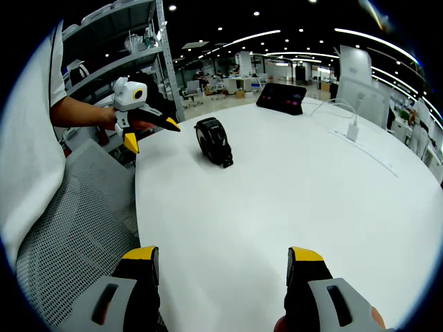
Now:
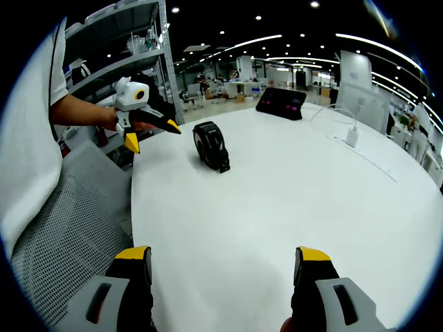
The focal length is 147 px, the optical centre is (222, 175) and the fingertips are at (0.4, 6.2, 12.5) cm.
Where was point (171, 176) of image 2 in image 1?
[172, 173]
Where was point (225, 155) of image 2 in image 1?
[228, 151]
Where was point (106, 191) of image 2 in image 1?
[110, 189]
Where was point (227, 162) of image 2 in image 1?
[230, 157]
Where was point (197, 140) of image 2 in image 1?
[200, 136]
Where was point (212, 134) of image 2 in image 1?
[214, 130]
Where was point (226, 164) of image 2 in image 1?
[229, 159]
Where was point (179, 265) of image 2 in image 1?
[184, 263]
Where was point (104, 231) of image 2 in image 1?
[108, 229]
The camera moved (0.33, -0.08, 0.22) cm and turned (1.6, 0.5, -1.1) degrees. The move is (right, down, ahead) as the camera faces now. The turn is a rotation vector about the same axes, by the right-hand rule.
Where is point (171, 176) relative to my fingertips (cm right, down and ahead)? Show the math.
In image 1: (172, 173)
Lens distortion: small
With the camera's turn undone = (172, 173) rotated by (-1.6, -0.5, 1.1) degrees = (171, 176)
Disparity in x = 171 - 171 = 0 px, too small to triangulate
Depth by eye ≈ 30.3 cm
Right of the camera ≈ -11.1 cm
Down from the camera ≈ 0.2 cm
Offset = (right, down, depth) - fingertips = (-11.1, 0.2, 30.3) - (0.4, 6.2, 12.5) = (-11.5, -6.0, 17.8) cm
Between the fingers? no
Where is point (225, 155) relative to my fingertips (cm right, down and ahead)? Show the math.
In image 1: (228, 151)
Lens distortion: small
With the camera's turn undone = (228, 151) rotated by (-1.6, -0.5, 1.1) degrees = (227, 155)
Disparity in x = 227 - 225 = 2 px, too small to triangulate
Depth by eye ≈ 28.7 cm
Right of the camera = (x - centre x) * depth / focal length = (225 - 222) * 28.7 / 147 = 0.6 cm
Down from the camera = (y - centre y) * depth / focal length = (155 - 175) * 28.7 / 147 = -3.9 cm
Offset = (right, down, depth) - fingertips = (0.6, -3.9, 28.7) - (0.4, 6.2, 12.5) = (0.2, -10.1, 16.2) cm
Between the fingers? no
